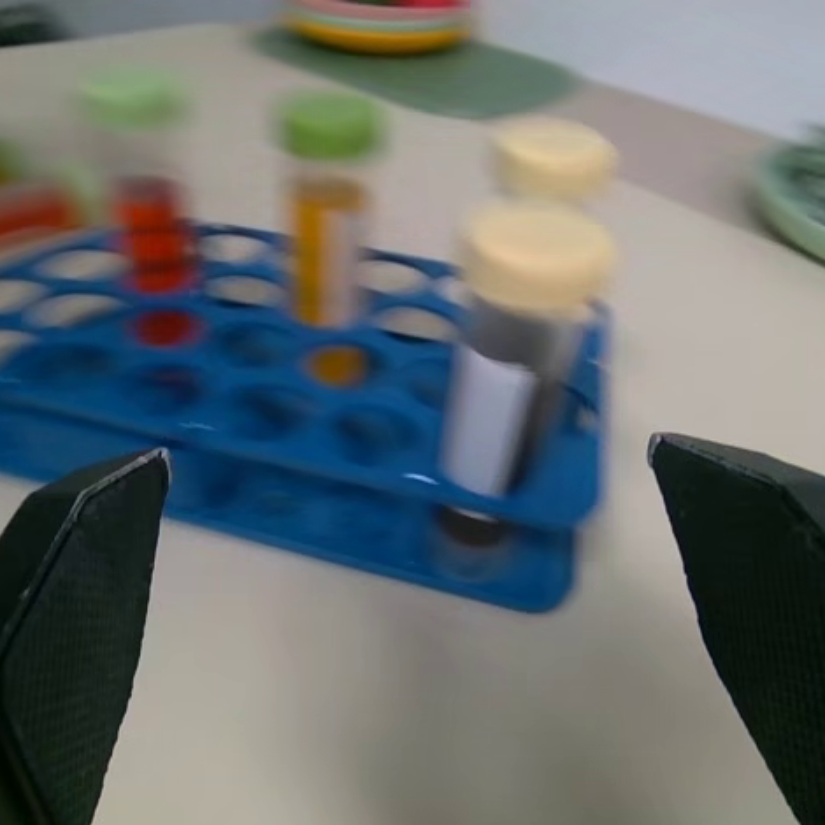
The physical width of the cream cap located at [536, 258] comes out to 36 mm.
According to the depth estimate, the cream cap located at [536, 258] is 161 mm from the camera.
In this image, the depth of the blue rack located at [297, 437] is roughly 215 mm.
